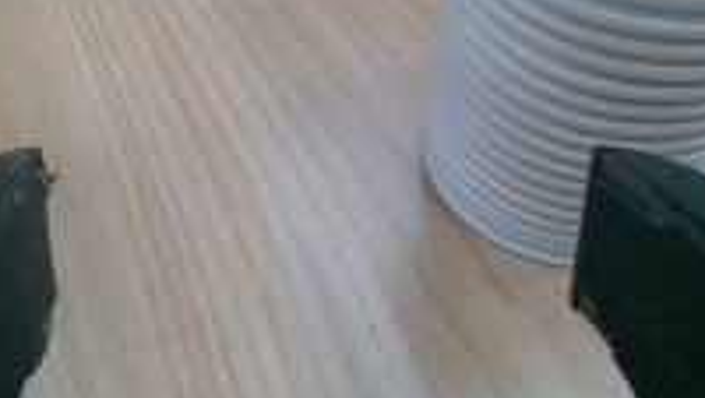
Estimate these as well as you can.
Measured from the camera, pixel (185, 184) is 8.2 inches away.
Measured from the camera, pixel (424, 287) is 7.6 inches away.
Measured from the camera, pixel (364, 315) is 7.4 inches away.
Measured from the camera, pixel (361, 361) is 7.2 inches away.
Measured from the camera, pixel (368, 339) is 7.3 inches away.
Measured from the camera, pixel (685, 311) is 3.3 inches away.
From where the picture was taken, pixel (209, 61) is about 9.1 inches away.
